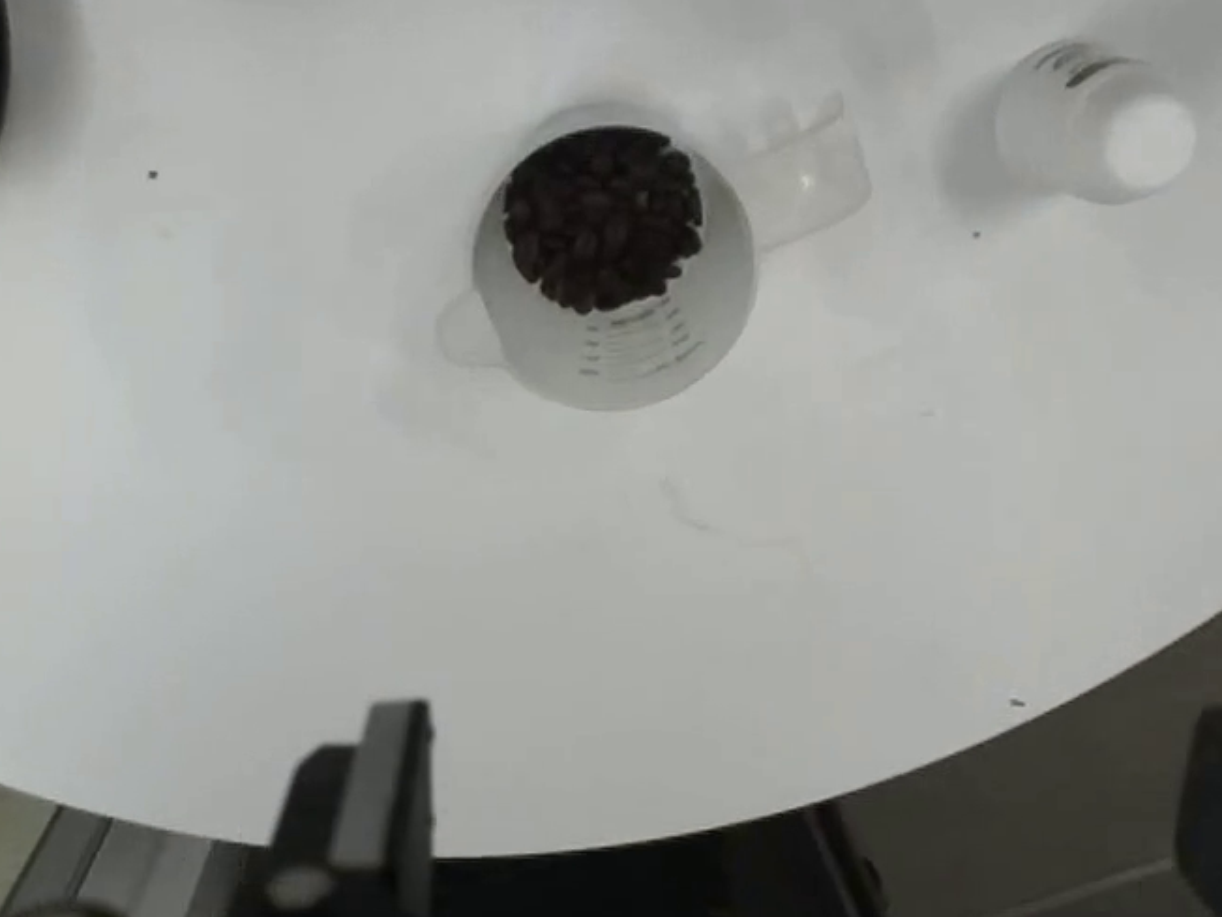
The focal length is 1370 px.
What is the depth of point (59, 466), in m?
0.507
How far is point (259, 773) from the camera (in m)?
0.560
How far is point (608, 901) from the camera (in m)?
0.852
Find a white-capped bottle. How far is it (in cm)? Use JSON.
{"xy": [1095, 124], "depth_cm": 38.8}
